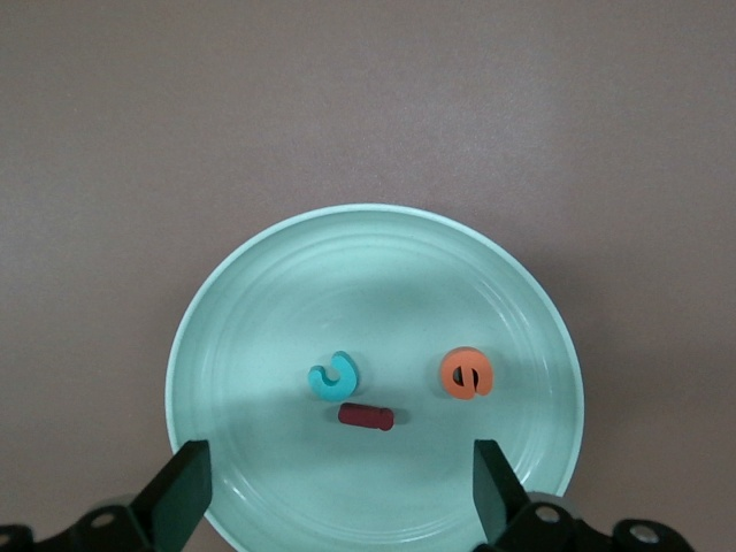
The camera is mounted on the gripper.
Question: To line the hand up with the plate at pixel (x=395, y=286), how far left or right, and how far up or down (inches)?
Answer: right 1 inch, up 2 inches

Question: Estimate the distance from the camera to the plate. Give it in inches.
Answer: 9 inches

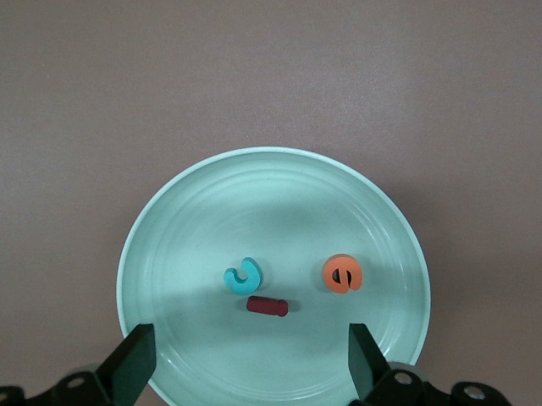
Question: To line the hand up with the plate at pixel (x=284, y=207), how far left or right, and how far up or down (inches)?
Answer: right 1 inch, up 2 inches

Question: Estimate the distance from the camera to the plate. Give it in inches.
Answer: 9 inches

